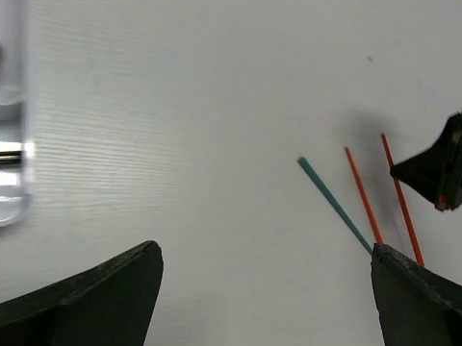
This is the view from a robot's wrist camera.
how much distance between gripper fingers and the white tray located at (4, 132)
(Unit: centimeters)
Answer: ~21.6 cm.
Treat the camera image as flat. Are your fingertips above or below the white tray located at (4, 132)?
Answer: Below.
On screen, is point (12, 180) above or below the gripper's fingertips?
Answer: Above.
